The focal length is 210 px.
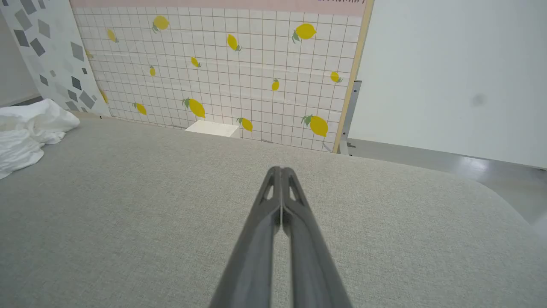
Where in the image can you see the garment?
(25, 132)

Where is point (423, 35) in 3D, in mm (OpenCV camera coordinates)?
(605, -473, 824)

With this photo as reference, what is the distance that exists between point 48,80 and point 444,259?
1891 mm

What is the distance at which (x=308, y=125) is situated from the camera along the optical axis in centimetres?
93.5

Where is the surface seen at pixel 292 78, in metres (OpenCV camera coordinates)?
(0.079, -0.300, 0.851)

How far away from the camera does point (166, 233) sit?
0.824 ft

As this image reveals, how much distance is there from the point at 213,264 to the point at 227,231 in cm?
4.1

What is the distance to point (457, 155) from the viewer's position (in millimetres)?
1038

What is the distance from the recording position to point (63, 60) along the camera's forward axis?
108.0 centimetres

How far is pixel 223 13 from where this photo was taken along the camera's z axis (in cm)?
79.0

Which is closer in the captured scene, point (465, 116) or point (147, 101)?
point (465, 116)

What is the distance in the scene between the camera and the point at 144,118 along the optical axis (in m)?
1.165

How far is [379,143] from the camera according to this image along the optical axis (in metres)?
1.099

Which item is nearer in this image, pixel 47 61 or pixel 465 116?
pixel 465 116

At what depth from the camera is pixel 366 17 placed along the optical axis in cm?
68.8

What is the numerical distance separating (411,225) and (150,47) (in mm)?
1135

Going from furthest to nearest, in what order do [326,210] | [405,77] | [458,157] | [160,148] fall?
[458,157] > [405,77] > [160,148] > [326,210]

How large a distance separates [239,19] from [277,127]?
454 mm
